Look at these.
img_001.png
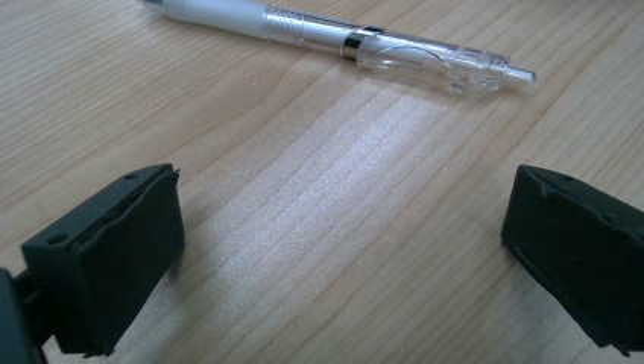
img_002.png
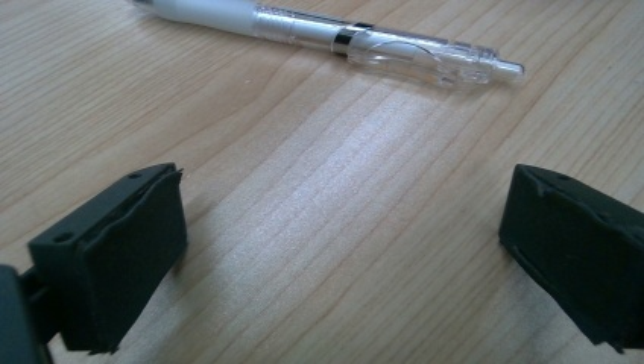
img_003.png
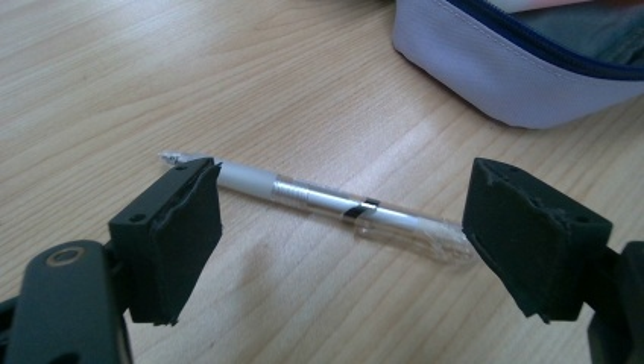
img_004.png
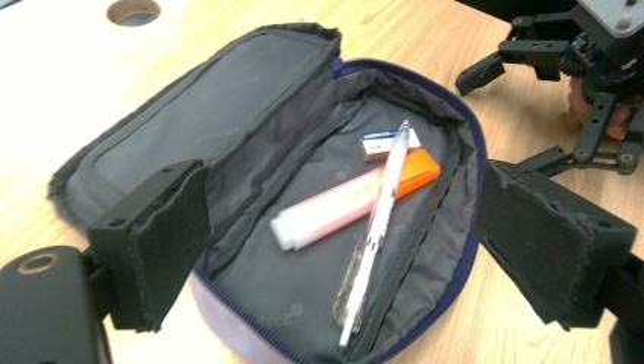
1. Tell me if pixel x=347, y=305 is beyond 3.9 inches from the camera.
Yes
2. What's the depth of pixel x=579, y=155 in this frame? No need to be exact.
About 9 inches
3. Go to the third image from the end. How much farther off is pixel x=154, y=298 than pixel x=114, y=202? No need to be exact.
About 1 inch
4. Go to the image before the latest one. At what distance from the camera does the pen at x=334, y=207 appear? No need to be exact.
About 5 inches
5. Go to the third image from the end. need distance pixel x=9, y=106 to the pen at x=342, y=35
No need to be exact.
About 5 inches
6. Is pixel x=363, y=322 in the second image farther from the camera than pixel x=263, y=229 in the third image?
No
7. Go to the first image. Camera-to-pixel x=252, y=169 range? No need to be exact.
About 4 inches
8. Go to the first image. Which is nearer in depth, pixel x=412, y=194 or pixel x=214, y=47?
Pixel x=412, y=194
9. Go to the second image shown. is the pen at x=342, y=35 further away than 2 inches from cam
Yes
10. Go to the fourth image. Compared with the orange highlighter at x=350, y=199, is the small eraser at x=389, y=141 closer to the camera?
No
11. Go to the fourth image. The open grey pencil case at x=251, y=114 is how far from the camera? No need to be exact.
About 8 inches
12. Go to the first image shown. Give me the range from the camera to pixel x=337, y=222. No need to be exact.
About 4 inches
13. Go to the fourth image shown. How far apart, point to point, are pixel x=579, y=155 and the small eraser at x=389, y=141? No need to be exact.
About 5 inches
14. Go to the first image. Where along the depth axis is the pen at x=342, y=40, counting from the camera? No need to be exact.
About 5 inches
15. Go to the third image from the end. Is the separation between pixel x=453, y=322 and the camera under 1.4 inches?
No
